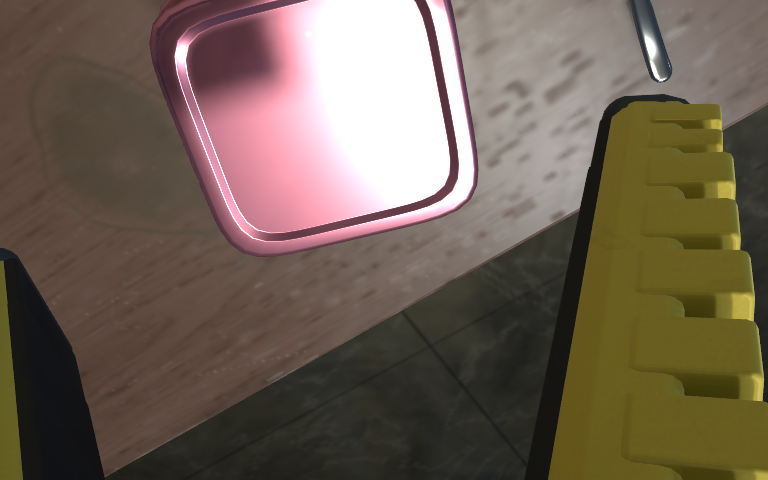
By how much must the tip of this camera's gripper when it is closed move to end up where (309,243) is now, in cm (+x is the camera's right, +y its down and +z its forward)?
(-0.9, 0.1, 7.2)

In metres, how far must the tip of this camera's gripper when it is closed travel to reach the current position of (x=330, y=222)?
0.070

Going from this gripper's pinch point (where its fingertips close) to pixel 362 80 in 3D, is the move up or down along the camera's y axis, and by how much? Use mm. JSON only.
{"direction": "up", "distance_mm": 41}

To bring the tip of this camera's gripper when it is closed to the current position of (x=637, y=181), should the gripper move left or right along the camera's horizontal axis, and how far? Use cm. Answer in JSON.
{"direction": "right", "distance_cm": 4.8}

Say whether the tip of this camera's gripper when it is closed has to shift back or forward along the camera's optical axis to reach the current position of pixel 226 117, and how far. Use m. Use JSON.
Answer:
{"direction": "forward", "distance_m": 0.051}

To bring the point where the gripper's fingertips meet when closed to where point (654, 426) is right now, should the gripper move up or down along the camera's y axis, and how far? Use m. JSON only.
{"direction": "down", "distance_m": 0.018}

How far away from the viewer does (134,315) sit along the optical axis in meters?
0.361

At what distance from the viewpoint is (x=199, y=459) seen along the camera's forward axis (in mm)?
1605

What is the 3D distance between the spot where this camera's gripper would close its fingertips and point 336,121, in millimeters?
62

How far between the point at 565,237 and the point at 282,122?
1243mm

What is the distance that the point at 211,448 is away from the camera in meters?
1.591

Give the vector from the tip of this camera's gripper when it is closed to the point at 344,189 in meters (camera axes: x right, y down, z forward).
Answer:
(0.001, -0.014, 0.065)

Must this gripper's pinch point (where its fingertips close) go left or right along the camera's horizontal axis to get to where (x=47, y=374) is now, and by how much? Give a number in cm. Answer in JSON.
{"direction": "left", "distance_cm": 3.9}

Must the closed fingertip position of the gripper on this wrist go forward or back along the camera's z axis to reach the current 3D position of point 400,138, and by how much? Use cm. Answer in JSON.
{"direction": "forward", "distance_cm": 5.8}

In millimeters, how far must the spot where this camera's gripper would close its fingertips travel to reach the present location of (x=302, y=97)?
62

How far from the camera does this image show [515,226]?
1.155 ft

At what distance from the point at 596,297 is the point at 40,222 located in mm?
304

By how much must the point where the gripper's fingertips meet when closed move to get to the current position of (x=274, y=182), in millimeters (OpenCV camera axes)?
(-18, -15, 62)

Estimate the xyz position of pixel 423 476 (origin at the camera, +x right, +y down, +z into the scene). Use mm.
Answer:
(91, 547, 1693)

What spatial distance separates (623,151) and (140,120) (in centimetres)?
24.4
